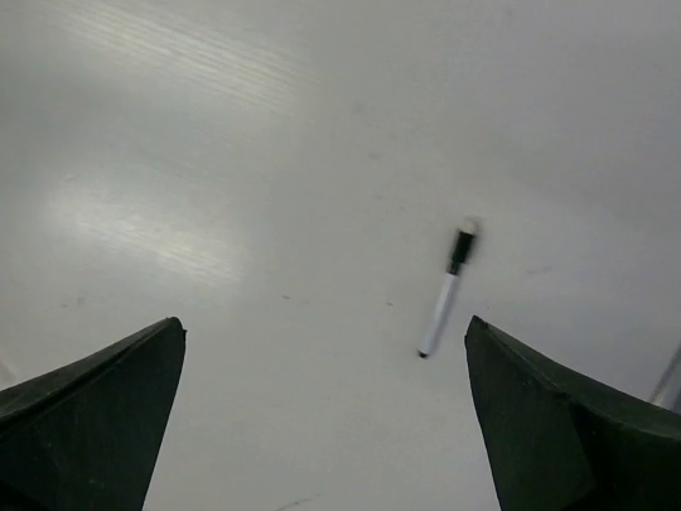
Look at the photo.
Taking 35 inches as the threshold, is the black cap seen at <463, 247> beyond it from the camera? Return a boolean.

false

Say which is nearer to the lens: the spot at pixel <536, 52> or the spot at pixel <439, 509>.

the spot at pixel <536, 52>

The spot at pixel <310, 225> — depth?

14.9 inches

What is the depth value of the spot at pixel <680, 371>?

14.8 inches

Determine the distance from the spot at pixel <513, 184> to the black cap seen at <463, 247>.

2.3 inches

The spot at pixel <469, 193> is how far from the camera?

14.2 inches

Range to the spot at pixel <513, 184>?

14.0 inches

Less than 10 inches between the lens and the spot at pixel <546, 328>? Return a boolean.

false

